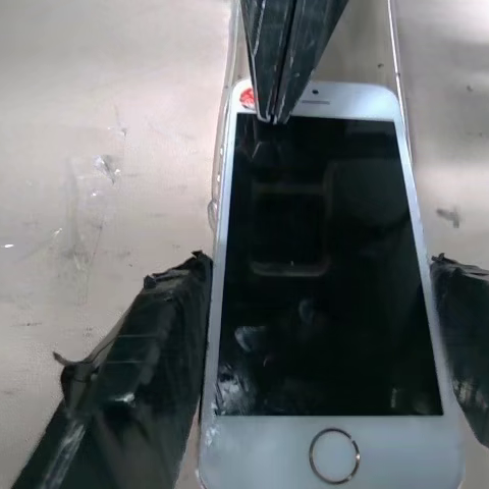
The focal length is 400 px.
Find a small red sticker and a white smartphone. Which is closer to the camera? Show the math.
Small red sticker: at (247, 96), depth ~ 12.1 cm
White smartphone: at (328, 389), depth ~ 8.5 cm
Comparison: 8.5 < 12.1
Closer: white smartphone
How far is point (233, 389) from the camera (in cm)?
8.4
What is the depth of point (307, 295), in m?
0.094
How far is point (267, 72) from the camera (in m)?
0.107
